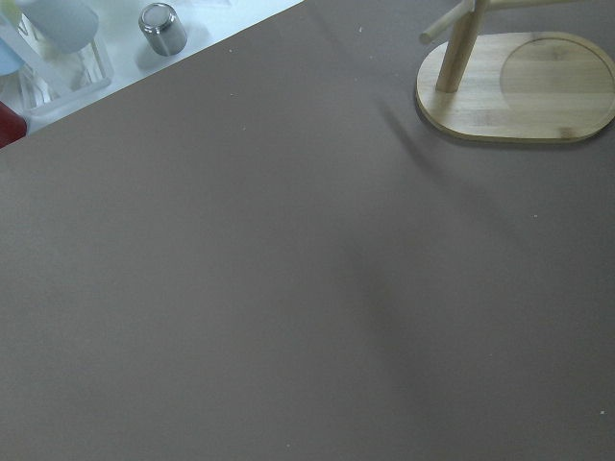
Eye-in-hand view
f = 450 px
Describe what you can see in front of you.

I see a mostly bare dark grey-brown surface, with part of a light wooden stand at the top right and a white area holding a small silver cylinder and some pale containers at the top left.

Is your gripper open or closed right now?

I can't tell, because no part of my gripper is visible in this picture.

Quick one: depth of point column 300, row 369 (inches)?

Its depth is about 17.0 inches.

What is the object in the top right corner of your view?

It's part of a light wooden stand with a flat rounded base, an upright post and a peg sticking out.

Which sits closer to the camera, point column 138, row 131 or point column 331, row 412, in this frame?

Looks like point column 331, row 412.

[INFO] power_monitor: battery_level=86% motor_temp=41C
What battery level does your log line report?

The log line reports a battery level of 86%.

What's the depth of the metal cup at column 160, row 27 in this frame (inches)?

25.1 inches, roughly.

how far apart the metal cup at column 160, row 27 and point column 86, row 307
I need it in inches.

Just about 16.1 inches.

